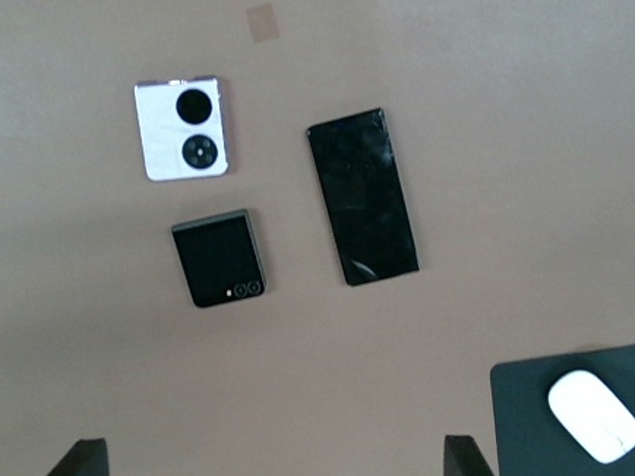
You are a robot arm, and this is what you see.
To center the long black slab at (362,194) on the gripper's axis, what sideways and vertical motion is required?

The gripper should go 0.054 meters right and 0.067 meters up.

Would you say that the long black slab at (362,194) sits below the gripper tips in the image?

No.

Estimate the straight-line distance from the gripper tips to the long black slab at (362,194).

0.380 meters away.

